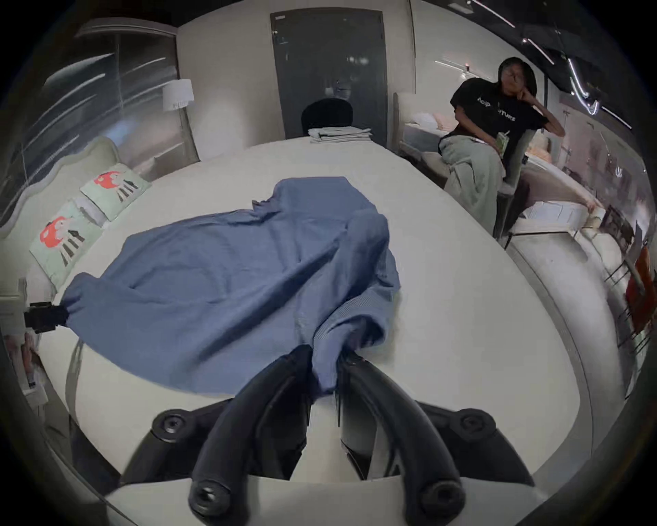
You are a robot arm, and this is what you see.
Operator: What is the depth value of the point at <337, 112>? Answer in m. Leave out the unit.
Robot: 1.432
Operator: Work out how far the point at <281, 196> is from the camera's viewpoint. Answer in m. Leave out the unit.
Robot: 0.360
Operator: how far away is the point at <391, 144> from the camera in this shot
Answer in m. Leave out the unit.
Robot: 2.481
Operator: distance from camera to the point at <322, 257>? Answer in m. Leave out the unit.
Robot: 0.225
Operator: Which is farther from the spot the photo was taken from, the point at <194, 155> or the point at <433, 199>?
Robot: point at <194, 155>
